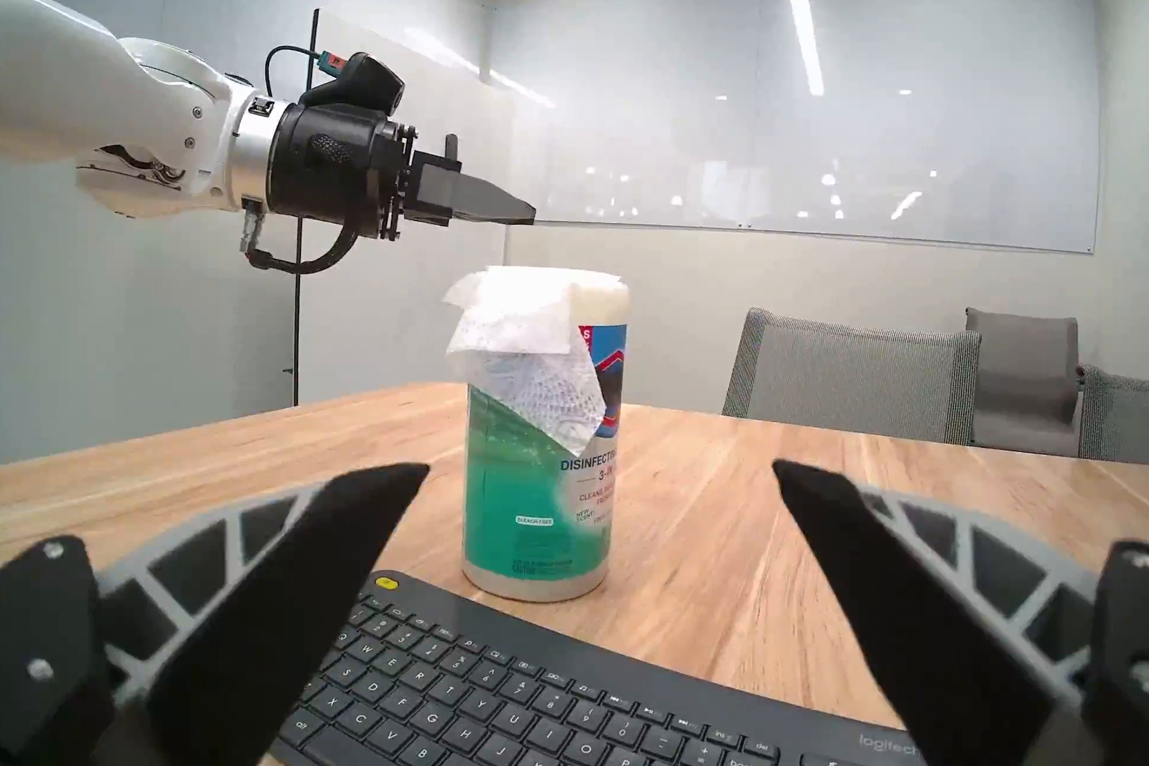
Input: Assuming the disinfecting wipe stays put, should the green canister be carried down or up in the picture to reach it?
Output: up
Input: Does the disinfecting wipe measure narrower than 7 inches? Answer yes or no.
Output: yes
